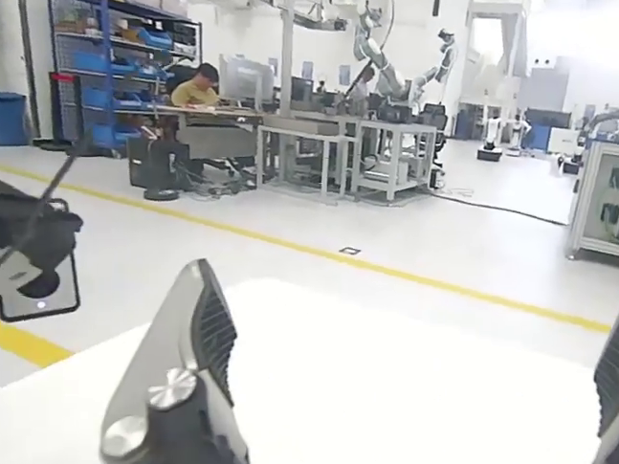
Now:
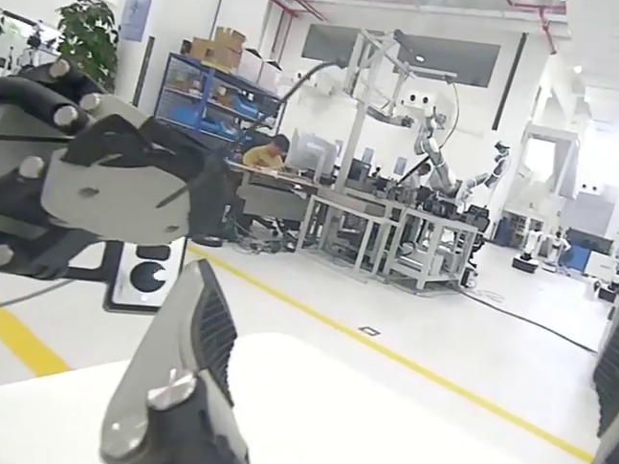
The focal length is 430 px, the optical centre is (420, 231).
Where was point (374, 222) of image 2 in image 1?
[330, 141]
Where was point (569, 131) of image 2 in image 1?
[514, 2]
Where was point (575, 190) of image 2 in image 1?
[528, 68]
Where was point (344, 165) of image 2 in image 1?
[285, 85]
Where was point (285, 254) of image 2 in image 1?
[247, 192]
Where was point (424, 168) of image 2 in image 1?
[369, 74]
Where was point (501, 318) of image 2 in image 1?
[474, 211]
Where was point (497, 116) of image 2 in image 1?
out of view
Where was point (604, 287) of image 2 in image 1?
[567, 161]
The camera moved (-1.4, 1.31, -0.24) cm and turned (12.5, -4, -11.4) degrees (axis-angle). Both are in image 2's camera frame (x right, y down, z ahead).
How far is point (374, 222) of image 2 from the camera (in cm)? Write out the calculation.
Same point in image 1: (330, 141)
Lens distortion: small
Without the rotation = (330, 141) rotated by (-12.5, 4, 11.4) degrees = (372, 224)
Disparity in x = 372 - 374 = -2 px, too small to triangulate
Depth ≈ 426.6 cm
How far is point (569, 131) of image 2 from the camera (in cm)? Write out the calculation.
Same point in image 1: (514, 2)
Lens distortion: small
Without the rotation = (514, 2) rotated by (-12.5, 4, 11.4) degrees = (569, 131)
Disparity in x = 569 - 569 = 0 px, too small to triangulate
Depth ≈ 662.4 cm
